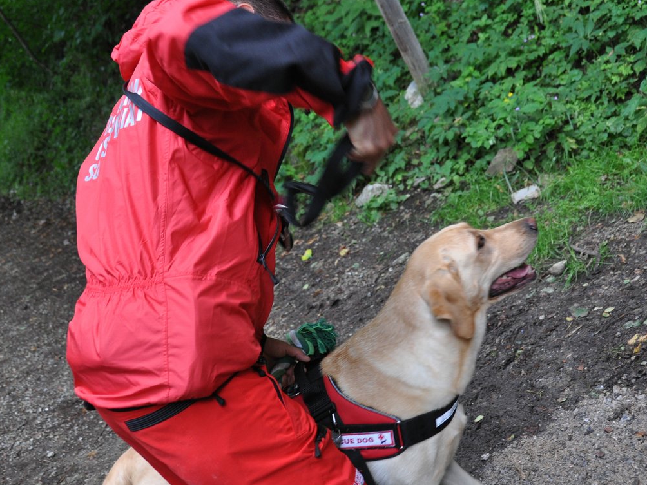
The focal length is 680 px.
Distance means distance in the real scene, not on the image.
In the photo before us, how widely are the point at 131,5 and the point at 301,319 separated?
7174mm

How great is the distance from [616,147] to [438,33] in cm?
229

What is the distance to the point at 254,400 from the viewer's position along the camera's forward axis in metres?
2.18

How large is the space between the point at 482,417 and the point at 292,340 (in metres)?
1.31

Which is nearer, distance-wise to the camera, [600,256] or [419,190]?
[600,256]

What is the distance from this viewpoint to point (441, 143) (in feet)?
19.7

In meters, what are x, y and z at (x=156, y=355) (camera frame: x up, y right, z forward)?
(-0.34, -0.50, 2.03)

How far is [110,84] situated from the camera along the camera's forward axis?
1205 cm

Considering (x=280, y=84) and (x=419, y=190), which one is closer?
(x=280, y=84)

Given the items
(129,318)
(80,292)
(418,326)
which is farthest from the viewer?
(80,292)

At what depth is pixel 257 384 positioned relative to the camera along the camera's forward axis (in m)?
2.24

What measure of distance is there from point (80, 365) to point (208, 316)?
0.53 metres

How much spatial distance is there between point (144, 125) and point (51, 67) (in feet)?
42.7

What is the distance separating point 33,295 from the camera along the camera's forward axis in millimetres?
8764

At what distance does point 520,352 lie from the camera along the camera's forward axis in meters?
4.11

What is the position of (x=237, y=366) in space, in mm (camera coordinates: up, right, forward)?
(-387, -268, 2127)

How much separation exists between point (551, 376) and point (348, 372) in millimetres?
1508

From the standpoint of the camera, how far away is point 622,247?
4353 mm

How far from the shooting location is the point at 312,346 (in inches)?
126

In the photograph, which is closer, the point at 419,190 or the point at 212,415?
the point at 212,415

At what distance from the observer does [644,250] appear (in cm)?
422

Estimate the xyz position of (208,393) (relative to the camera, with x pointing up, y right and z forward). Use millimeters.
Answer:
(-464, -351, 2079)

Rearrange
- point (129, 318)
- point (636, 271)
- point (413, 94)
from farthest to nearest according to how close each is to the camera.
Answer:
point (413, 94), point (636, 271), point (129, 318)
